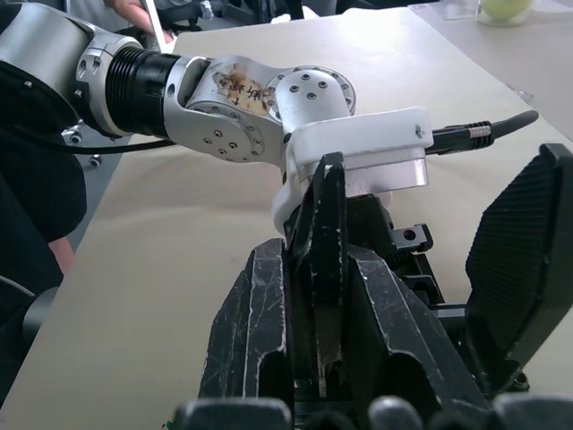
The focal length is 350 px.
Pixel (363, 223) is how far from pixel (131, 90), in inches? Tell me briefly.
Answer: Around 6.5 in.
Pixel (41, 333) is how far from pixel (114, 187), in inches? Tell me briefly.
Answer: Around 5.2 in.
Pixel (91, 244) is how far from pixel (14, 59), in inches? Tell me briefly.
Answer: Around 4.8 in.
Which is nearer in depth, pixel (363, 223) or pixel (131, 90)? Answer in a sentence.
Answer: Pixel (363, 223) is closest.
